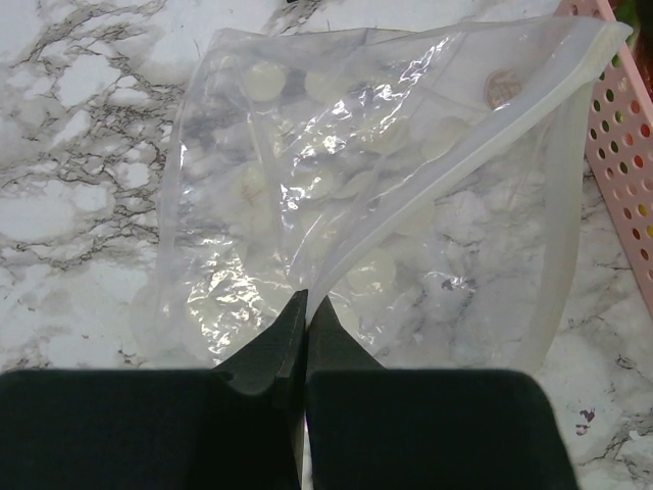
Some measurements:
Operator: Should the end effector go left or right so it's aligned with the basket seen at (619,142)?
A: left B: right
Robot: B
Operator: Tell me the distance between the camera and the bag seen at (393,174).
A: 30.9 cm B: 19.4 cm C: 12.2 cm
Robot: A
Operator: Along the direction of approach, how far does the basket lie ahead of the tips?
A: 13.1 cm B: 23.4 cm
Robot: A
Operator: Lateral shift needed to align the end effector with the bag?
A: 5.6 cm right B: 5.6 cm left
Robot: A
